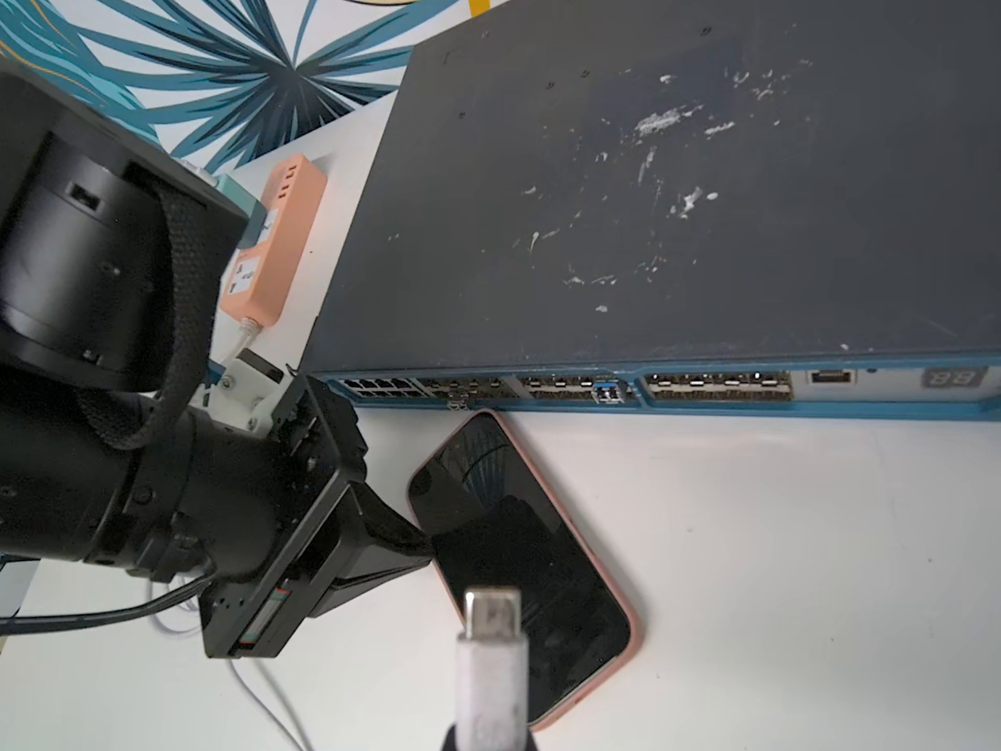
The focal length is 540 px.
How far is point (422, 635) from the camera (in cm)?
29.6
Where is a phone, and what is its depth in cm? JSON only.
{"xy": [491, 515], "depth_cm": 29.2}
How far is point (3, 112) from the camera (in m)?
0.12
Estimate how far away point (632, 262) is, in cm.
25.8
